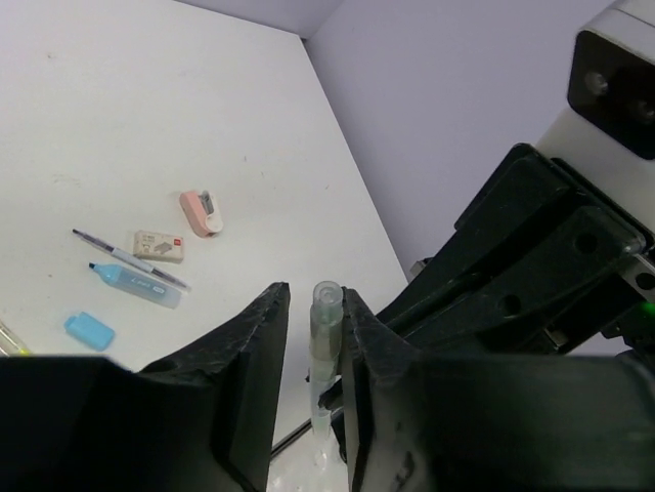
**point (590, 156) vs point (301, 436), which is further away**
Point (301, 436)

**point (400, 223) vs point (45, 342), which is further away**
Point (400, 223)

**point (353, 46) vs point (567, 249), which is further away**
Point (353, 46)

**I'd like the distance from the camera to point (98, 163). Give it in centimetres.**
Around 47.8 cm

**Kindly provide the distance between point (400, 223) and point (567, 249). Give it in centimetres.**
Around 73.3 cm

